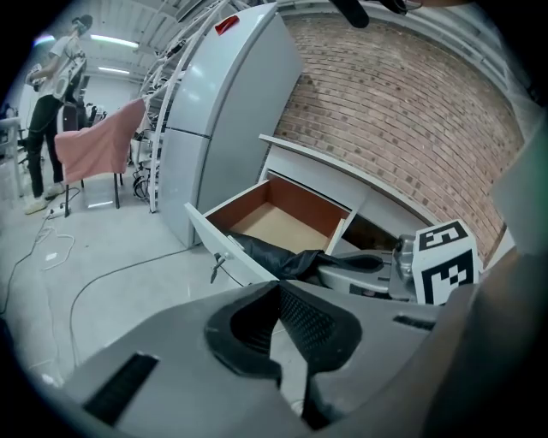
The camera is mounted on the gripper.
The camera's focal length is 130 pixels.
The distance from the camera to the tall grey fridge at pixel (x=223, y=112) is 466 mm.
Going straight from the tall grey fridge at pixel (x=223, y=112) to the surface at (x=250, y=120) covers 191 mm.
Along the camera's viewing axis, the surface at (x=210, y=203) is 715 mm out.
